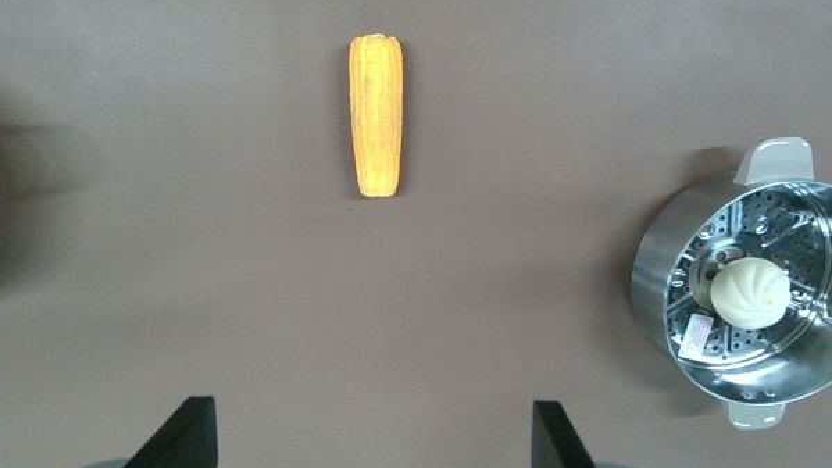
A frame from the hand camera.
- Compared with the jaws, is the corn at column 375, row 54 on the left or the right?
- Going by the photo, left.
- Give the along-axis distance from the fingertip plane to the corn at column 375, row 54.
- It's 13.9 inches.
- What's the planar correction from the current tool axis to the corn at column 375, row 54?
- Move the gripper 0.9 inches to the left and 6.7 inches up.
